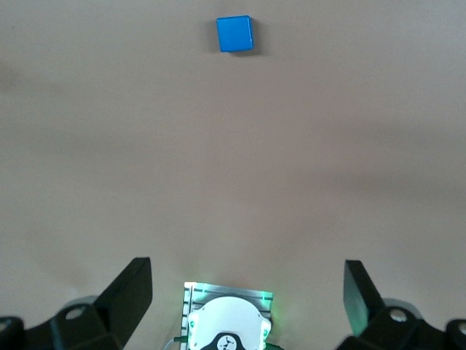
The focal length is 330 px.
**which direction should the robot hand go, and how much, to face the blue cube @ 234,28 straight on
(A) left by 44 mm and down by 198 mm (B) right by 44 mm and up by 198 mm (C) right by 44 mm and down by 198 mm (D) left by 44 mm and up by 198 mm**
(D)

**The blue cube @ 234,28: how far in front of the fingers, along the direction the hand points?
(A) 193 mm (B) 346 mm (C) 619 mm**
(B)

